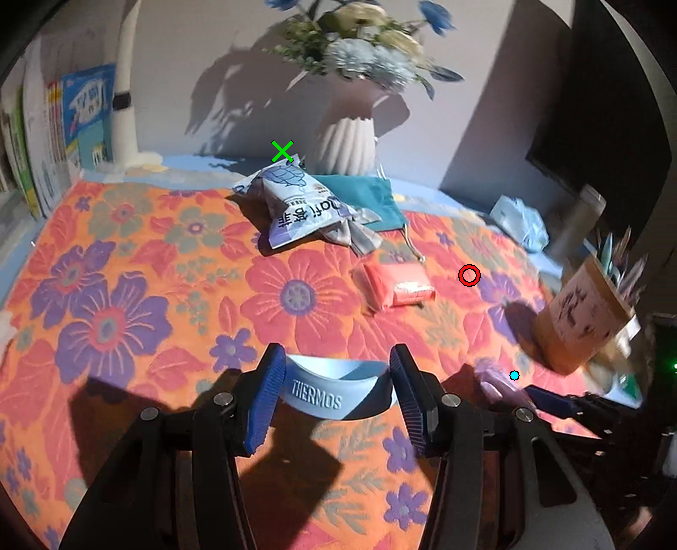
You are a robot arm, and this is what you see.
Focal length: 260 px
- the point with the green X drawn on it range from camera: 41.5 centimetres.
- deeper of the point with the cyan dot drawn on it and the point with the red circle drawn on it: The point with the red circle drawn on it.
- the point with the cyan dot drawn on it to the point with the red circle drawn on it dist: 13.8 centimetres.
